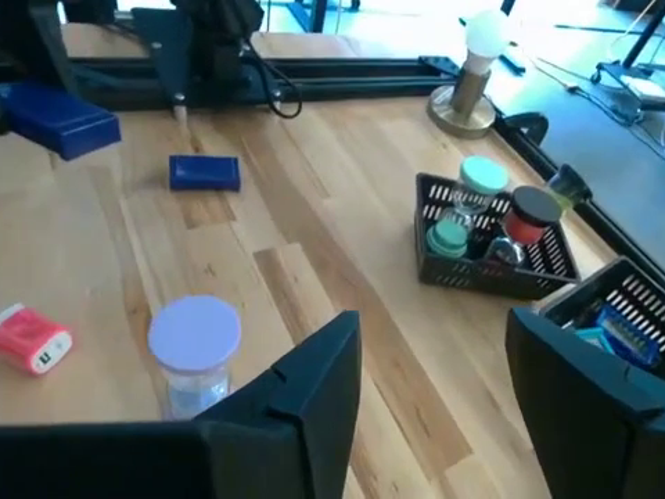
Query: Horizontally in the frame, is the blue block at x=56, y=119 to the right or left of the hand?
Result: left
Query: Considering only the image, should the basket at x=531, y=282 be slid left or right to align with the gripper?
Result: left
Query: Measured from the blue block at x=56, y=119, is the basket at x=531, y=282 up or down in the camera frame?
Result: down
Query: With respect to the camera, is the basket at x=531, y=282 moved farther or closer when it's brought to the blue block at x=56, y=119?
Result: closer
